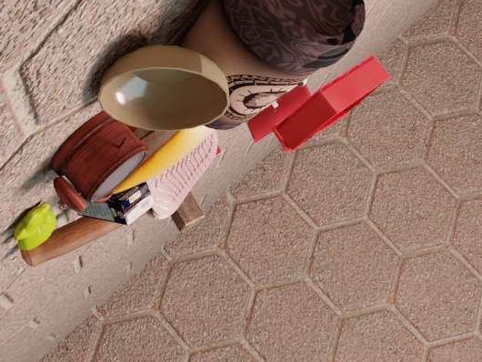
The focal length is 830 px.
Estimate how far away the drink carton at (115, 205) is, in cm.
127.6
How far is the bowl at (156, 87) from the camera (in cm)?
96.8
